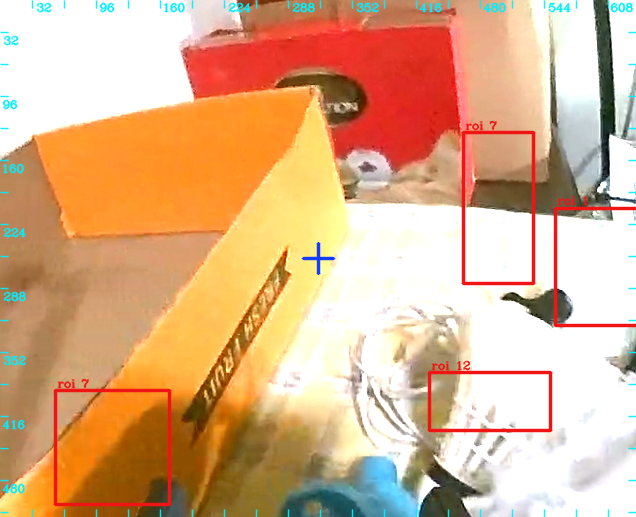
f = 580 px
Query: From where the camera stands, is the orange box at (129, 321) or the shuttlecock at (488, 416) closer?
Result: the shuttlecock
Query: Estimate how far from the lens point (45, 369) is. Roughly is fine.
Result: 31cm
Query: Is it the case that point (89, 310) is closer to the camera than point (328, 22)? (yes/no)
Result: yes
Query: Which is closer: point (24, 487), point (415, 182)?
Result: point (24, 487)
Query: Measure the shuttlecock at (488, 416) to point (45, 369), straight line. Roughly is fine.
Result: 25cm
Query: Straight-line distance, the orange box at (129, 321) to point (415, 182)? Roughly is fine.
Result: 43cm
